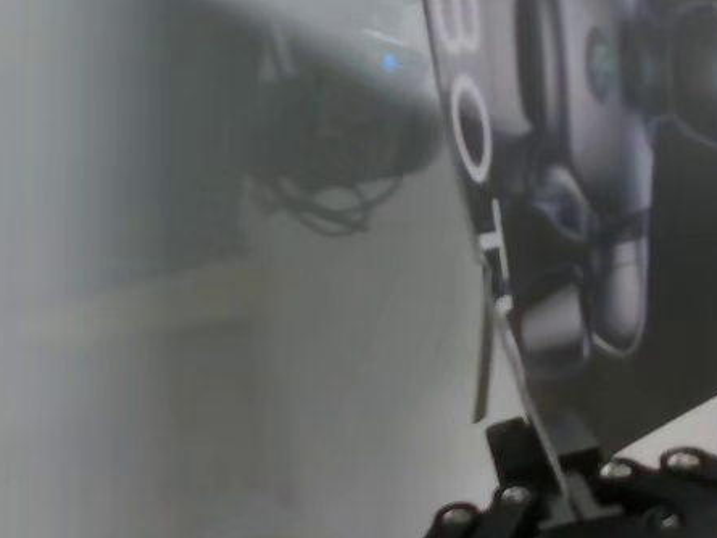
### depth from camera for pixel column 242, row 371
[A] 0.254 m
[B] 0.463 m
A

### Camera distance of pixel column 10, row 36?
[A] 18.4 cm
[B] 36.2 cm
A

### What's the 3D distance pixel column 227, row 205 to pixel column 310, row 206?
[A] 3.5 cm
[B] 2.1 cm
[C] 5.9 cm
A

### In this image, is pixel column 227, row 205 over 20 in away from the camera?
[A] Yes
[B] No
B

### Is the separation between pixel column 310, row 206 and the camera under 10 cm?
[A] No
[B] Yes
A

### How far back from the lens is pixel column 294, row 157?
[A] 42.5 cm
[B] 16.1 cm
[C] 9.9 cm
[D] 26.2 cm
D

